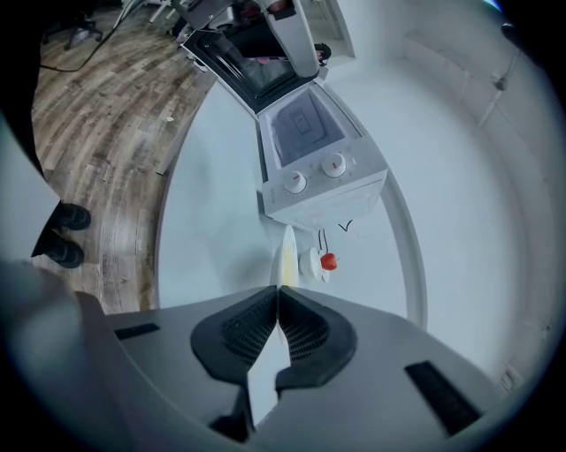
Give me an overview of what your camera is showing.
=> The view is a wide, rounded one over a white table, with a gripper holding a pale, blade-like object in the foreground. A white appliance with two knobs and an open lid stands on the table, near a small red item. Wood-look flooring and a pair of dark shoes can be seen off to the left.
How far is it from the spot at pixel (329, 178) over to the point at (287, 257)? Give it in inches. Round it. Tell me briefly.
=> approx 6 in
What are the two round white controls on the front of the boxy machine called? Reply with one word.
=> Knobs
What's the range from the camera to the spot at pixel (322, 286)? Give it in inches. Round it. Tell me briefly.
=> That's 20 in.
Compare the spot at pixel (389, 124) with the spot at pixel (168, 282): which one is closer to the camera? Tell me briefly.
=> Closer: the spot at pixel (168, 282)
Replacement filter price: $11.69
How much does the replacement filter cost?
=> The replacement filter costs $11.69.
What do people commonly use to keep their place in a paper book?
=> A bookmark
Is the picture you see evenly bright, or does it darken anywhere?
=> It's bright over most of the middle but goes dark in the corners.
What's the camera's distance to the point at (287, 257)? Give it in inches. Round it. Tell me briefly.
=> About 6 in.
